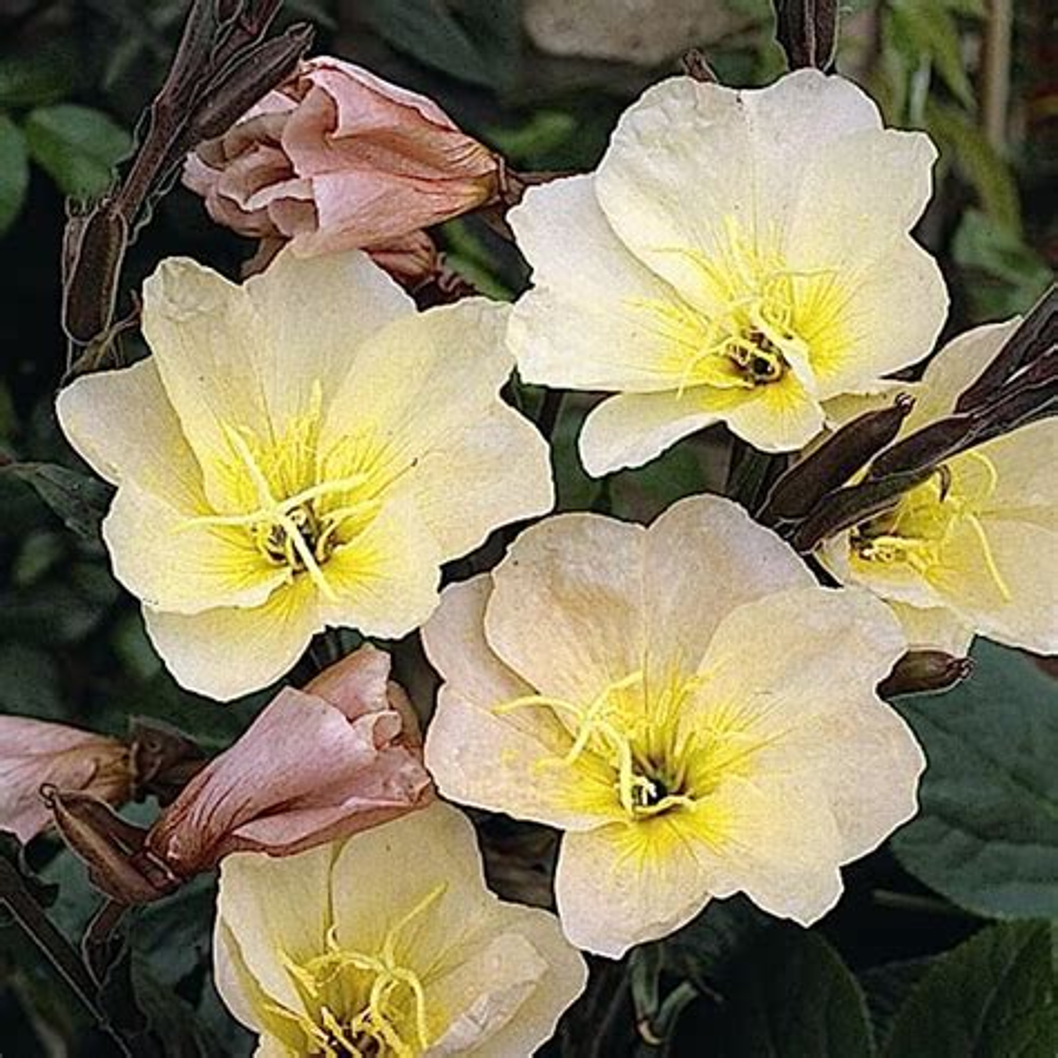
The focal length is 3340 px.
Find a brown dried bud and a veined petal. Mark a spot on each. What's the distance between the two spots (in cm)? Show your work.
Brown dried bud: pixel (110, 849), depth ~ 41.9 cm
Veined petal: pixel (717, 164), depth ~ 45.4 cm
Gap across the image ~ 11.9 cm
Depth gap = 45.4 - 41.9 = 3.5 cm
Distance = sqrt(gap across the image**2 + depth gap**2) = sqrt(11.9**2 + 3.5**2) = 12.4 cm
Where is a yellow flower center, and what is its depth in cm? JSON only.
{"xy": [297, 496], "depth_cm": 44.1}
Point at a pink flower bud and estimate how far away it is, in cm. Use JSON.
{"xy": [342, 164], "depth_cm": 44.4}
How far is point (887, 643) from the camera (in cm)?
42.7
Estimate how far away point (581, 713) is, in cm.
43.6
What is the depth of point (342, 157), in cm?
44.5
